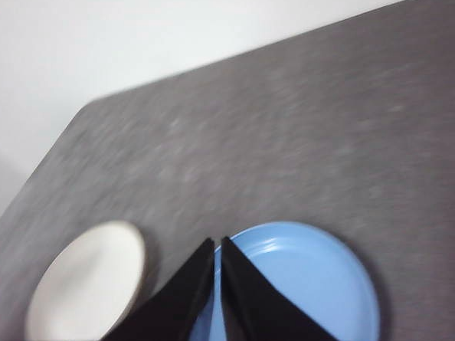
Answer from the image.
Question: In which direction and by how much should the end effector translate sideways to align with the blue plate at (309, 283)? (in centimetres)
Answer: 9.6 centimeters to the right

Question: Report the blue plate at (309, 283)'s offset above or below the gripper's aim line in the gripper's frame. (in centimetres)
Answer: 17.0 centimeters down

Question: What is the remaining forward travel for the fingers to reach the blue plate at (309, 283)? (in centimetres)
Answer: approximately 18.5 centimeters

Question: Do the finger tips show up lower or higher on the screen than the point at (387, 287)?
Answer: higher

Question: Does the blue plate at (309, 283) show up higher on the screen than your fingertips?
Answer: no

